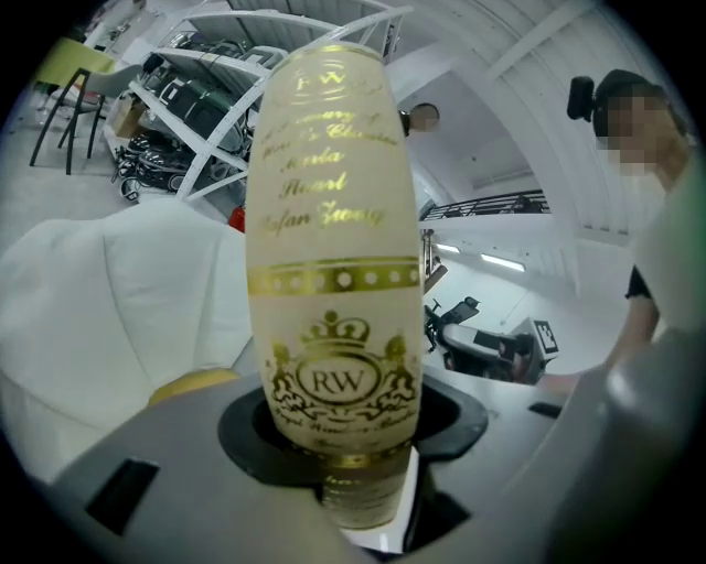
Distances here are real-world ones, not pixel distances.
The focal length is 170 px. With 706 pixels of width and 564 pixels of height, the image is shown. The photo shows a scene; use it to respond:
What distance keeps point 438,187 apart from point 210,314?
8.707 meters

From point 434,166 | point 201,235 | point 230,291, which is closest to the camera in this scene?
point 201,235

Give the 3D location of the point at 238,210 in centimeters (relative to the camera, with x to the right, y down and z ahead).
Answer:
(-68.2, -42.5, 83.6)

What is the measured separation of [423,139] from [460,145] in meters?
1.530

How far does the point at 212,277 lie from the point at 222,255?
61 millimetres

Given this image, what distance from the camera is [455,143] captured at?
15.211 ft

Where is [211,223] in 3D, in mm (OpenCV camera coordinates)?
(-341, -142, 316)

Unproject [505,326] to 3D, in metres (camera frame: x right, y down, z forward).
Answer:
(3.073, 0.905, 2.604)

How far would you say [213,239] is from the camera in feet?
1.063

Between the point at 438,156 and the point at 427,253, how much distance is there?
4972 mm

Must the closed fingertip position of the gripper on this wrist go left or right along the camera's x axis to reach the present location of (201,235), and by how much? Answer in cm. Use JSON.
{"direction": "left", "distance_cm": 35.2}

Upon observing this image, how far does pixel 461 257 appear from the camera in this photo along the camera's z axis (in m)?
4.831

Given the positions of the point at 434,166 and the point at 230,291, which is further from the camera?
the point at 434,166

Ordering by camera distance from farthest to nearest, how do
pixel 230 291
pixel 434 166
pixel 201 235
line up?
pixel 434 166 → pixel 230 291 → pixel 201 235

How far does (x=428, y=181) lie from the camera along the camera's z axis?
651.8cm

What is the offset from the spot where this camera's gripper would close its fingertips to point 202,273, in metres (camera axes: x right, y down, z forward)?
(-0.350, -0.072, 0.192)

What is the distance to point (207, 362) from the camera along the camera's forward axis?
0.330 metres

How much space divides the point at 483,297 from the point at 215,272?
15.167 feet

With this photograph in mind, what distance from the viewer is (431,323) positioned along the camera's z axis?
2.700 metres

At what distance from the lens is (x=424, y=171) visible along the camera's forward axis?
249.17 inches

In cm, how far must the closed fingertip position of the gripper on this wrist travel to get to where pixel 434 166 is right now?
856.3

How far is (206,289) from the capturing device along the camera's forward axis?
1.030ft

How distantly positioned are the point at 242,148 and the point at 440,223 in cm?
556.8

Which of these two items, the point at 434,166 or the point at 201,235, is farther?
the point at 434,166

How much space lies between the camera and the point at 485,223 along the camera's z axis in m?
2.998
